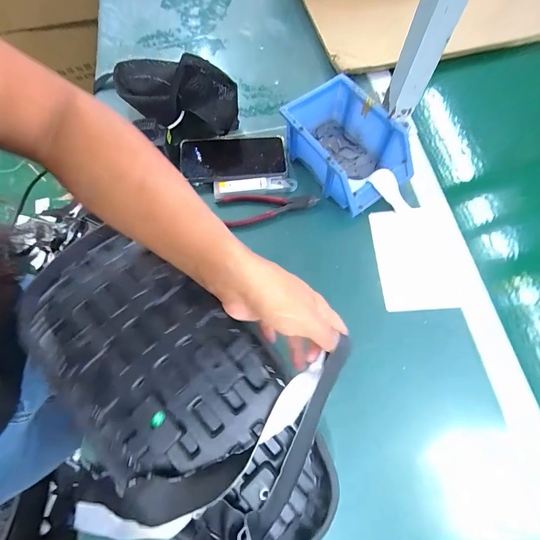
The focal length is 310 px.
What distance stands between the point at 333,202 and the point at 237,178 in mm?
152

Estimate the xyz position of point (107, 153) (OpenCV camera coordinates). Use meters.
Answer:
(-0.124, -0.089, 0.236)

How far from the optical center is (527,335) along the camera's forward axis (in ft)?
1.336

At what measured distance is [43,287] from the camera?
34.2cm

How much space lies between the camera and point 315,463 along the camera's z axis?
0.287 meters

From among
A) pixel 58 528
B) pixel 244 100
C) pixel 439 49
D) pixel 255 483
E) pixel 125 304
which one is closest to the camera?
pixel 255 483

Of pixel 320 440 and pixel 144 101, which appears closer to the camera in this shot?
pixel 320 440

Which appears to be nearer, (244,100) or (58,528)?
(244,100)

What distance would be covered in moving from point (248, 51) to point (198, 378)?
670 millimetres

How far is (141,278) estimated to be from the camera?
1.135ft

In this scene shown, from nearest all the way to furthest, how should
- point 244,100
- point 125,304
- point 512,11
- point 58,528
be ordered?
point 125,304
point 244,100
point 512,11
point 58,528

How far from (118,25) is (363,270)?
2.439 feet

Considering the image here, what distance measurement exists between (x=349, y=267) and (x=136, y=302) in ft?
0.905

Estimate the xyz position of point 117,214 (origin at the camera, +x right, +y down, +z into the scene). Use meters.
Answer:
(-0.125, -0.046, 0.253)

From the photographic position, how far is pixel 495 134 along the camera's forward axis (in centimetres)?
78.6

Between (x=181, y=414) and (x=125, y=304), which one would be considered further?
(x=125, y=304)

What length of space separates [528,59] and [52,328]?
3.275ft

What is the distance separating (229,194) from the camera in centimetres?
48.1

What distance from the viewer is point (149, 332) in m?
0.329

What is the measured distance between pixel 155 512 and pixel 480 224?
1015mm

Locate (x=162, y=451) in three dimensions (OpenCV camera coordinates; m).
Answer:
(-0.102, 0.172, 0.293)

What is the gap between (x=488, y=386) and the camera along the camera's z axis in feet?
1.329

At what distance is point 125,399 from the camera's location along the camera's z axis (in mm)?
308
